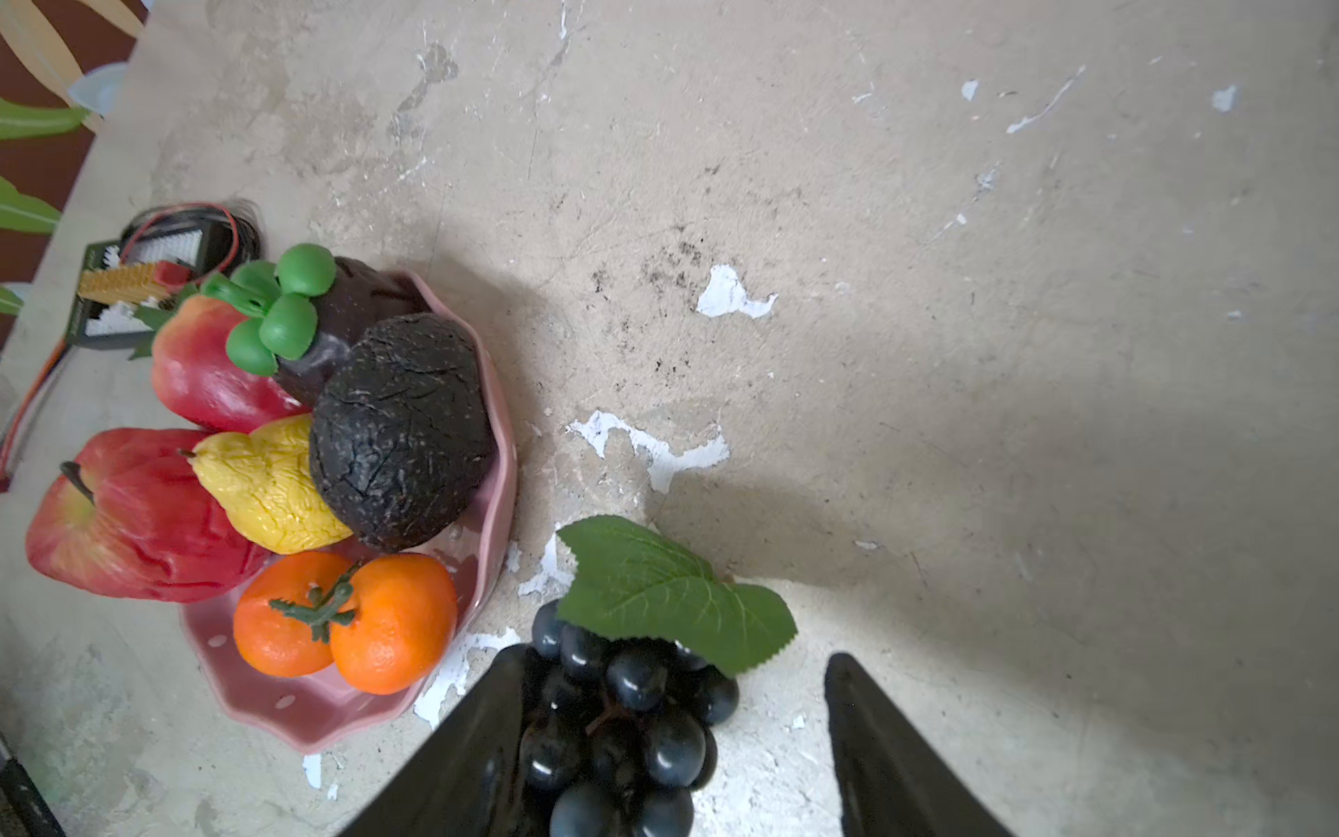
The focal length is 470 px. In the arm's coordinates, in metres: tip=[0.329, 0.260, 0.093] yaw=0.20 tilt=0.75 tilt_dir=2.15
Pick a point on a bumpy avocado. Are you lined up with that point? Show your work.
Bumpy avocado: pixel (402, 437)
Going straight down, the gripper lands at: (696, 661)
Gap right in the image ~ -0.098 m
Gap up in the image ~ 0.056 m
Image right, in the arm's axes = (cos(yaw), sin(yaw)) = (cos(0.20), sin(0.20)) = (0.980, 0.199)
Image up, in the arm's axes = (-sin(yaw), cos(yaw)) = (-0.199, 0.980)
Move = gap right * image right + gap up * image up = -0.098 * (0.980, 0.199) + 0.056 * (-0.199, 0.980) = (-0.107, 0.035) m
Target = tip + move = (0.329, 0.260) + (-0.107, 0.035) = (0.222, 0.295) m
Length of the move = sqrt((-0.107)**2 + 0.035**2) = 0.113 m
Lined up (within 0.02 m)? 0.113 >= 0.02, so no
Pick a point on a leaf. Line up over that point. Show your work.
Leaf: pixel (644, 588)
Going straight down, the gripper lands at: (696, 661)
Gap right in the image ~ -0.019 m
Gap up in the image ~ 0.014 m
Image right, in the arm's axes = (cos(yaw), sin(yaw)) = (cos(0.20), sin(0.20)) = (0.980, 0.199)
Image up, in the arm's axes = (-sin(yaw), cos(yaw)) = (-0.199, 0.980)
Move = gap right * image right + gap up * image up = -0.019 * (0.980, 0.199) + 0.014 * (-0.199, 0.980) = (-0.021, 0.010) m
Target = tip + move = (0.329, 0.260) + (-0.021, 0.010) = (0.308, 0.270) m
Length of the move = sqrt((-0.021)**2 + 0.010**2) = 0.023 m
Lined up to begin with (within 0.02 m)? 0.023 >= 0.02, so no
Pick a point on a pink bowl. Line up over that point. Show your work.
Pink bowl: pixel (314, 707)
Going straight down, the gripper lands at: (696, 661)
Gap right in the image ~ -0.185 m
Gap up in the image ~ -0.042 m
Image right, in the arm's axes = (cos(yaw), sin(yaw)) = (cos(0.20), sin(0.20)) = (0.980, 0.199)
Image up, in the arm's axes = (-sin(yaw), cos(yaw)) = (-0.199, 0.980)
Move = gap right * image right + gap up * image up = -0.185 * (0.980, 0.199) + (-0.042) * (-0.199, 0.980) = (-0.173, -0.078) m
Target = tip + move = (0.329, 0.260) + (-0.173, -0.078) = (0.156, 0.182) m
Length of the move = sqrt((-0.173)**2 + (-0.078)**2) = 0.190 m
Lined up to begin with (within 0.02 m)? 0.190 >= 0.02, so no
